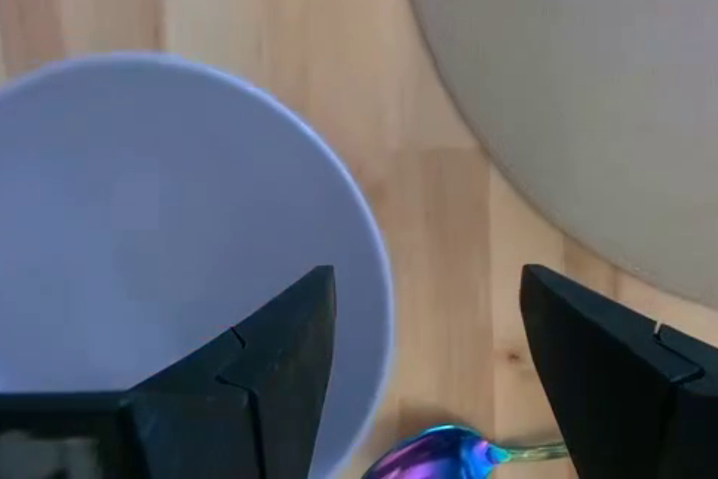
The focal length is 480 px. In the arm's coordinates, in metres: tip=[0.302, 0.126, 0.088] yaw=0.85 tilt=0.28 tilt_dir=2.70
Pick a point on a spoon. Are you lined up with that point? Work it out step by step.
Spoon: pixel (447, 454)
Where the gripper would land: (437, 230)
Error right in the picture ≈ 0.006 m
Error up in the picture ≈ -0.100 m
Picture right, in the arm's axes = (cos(yaw), sin(yaw)) = (cos(0.85), sin(0.85)) = (0.660, 0.751)
Picture up, in the arm's axes = (-sin(yaw), cos(yaw)) = (-0.751, 0.660)
Move = error right * picture right + error up * picture up = 0.006 * (0.660, 0.751) + (-0.100) * (-0.751, 0.660) = (0.079, -0.061) m
New position = tip + move = (0.302, 0.126) + (0.079, -0.061) = (0.381, 0.065) m
Length of the move = sqrt(0.079^2 + (-0.061)^2) = 0.100 m
Lined up (within 0.02 m)? 0.100 >= 0.02, so no
